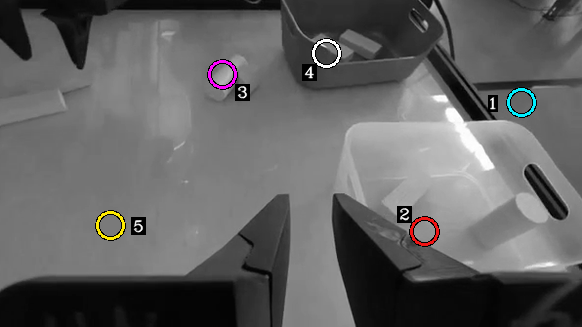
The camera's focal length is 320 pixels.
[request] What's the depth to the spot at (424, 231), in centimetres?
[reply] 32.2 cm
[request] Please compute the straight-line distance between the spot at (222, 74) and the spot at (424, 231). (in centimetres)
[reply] 28.4 cm
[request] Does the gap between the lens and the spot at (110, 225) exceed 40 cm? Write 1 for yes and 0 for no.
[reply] 0
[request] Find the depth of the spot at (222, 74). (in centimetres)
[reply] 37.9 cm
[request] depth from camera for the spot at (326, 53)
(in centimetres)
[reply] 36.2 cm
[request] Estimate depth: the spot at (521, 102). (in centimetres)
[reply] 181.2 cm
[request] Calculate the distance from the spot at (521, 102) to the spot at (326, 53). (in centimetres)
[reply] 195.0 cm
